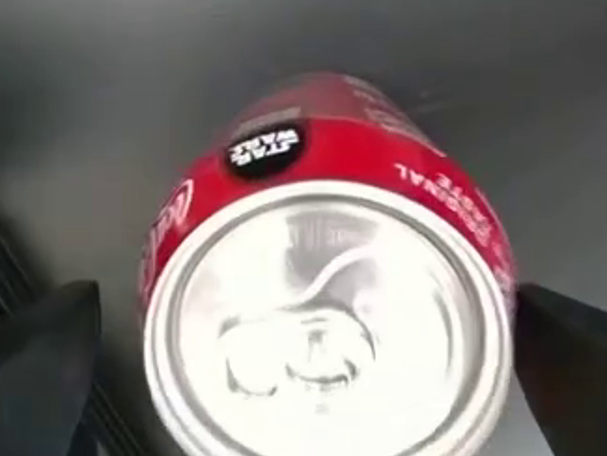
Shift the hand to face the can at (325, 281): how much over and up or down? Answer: Right by 0.001 m, up by 0.015 m.
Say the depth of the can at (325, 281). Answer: Around 0.086 m.
